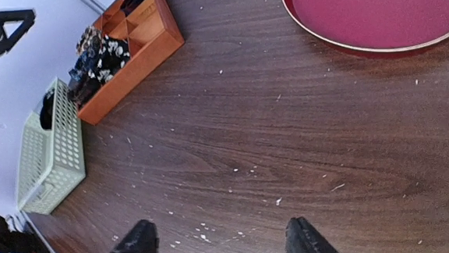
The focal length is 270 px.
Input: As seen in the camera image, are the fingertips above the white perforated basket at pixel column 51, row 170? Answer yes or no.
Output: No.
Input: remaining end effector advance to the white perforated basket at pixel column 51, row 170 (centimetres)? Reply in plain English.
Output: The gripper's remaining advance to be level with the white perforated basket at pixel column 51, row 170 is 25.5cm.
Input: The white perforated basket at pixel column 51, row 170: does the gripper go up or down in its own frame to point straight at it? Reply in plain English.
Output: In the end effector's frame, pointing straight at the white perforated basket at pixel column 51, row 170 requires the gripper to move down.
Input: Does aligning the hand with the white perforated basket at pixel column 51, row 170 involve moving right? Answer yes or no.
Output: no
